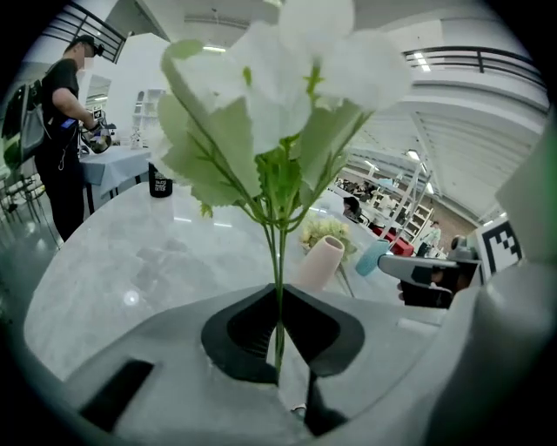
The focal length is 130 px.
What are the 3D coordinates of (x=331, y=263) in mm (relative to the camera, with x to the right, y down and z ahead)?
(79, 67, 185)

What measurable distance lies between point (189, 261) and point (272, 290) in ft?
0.681

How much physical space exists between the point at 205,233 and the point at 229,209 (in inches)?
6.16

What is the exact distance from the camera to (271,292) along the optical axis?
0.091 metres

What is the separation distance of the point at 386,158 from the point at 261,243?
2.331 meters

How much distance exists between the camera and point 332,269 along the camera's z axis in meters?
0.190

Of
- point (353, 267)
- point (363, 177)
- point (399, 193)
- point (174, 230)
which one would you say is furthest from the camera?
point (363, 177)

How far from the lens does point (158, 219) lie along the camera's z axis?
273 millimetres

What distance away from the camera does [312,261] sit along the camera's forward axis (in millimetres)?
201

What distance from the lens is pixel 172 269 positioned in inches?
7.38

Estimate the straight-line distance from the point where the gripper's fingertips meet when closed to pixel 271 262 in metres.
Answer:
0.186

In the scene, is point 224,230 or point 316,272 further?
point 224,230

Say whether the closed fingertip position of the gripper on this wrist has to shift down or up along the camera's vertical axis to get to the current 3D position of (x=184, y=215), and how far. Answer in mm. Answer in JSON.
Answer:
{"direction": "up", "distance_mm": 64}

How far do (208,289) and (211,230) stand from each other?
16.5 centimetres

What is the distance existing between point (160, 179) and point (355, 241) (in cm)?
78.4

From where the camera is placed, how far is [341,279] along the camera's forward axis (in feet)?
1.003

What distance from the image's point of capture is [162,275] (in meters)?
0.169

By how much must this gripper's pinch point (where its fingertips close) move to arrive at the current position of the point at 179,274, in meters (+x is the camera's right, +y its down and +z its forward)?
(-0.178, 0.042, 0.075)

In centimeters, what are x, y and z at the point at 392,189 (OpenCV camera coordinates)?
(147.3, -39.0, 138.0)

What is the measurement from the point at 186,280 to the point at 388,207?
2945 millimetres

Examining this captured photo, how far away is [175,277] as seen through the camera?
17.8cm

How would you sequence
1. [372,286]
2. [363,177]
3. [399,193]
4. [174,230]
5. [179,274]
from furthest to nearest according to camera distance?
[363,177], [399,193], [372,286], [174,230], [179,274]

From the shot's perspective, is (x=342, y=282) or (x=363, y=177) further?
(x=363, y=177)

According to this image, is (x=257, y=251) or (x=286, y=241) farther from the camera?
(x=286, y=241)

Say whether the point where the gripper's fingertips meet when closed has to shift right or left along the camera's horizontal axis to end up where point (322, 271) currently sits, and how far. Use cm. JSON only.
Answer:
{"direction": "right", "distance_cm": 6.0}

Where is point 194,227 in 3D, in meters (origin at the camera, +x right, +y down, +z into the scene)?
(-0.213, 0.021, 0.299)

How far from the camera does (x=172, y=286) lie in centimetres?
16.4
